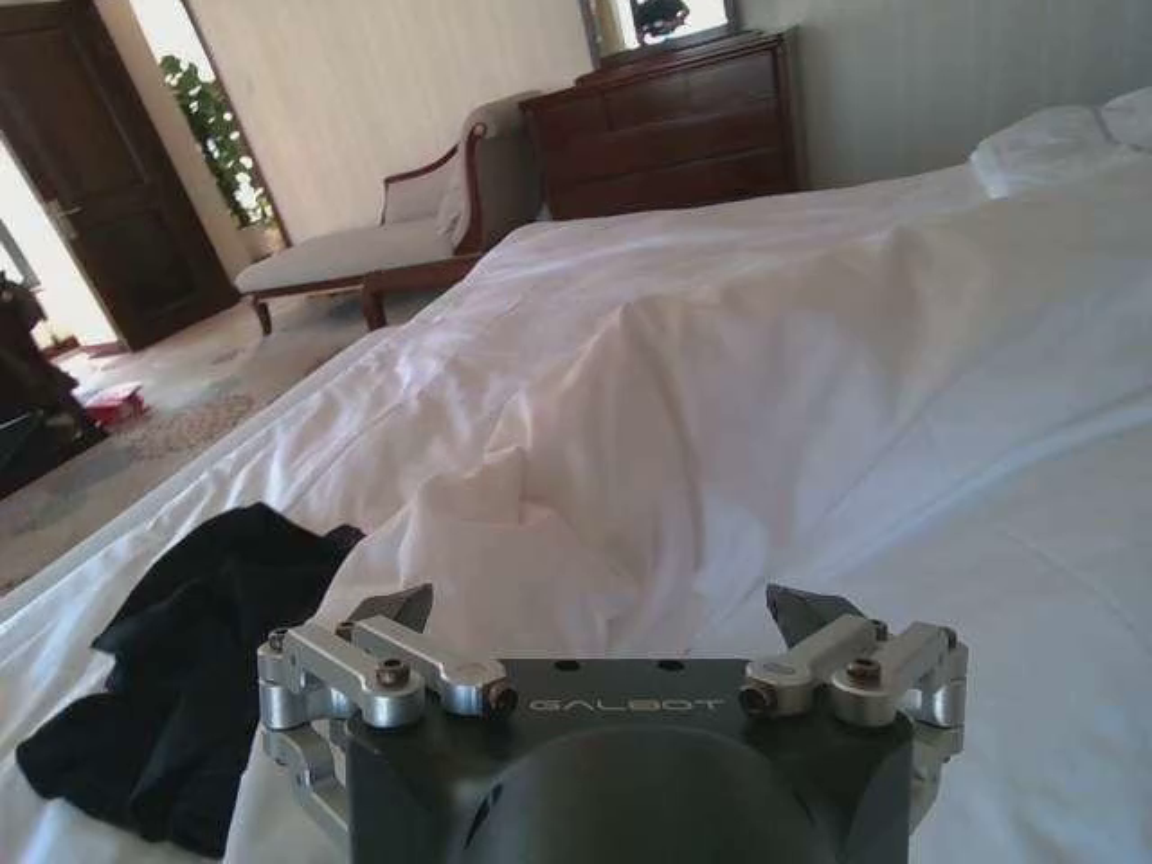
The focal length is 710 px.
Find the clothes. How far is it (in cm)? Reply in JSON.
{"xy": [189, 692], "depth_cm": 51.0}
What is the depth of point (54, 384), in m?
3.310
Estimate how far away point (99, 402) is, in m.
3.470
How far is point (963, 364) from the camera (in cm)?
41.8
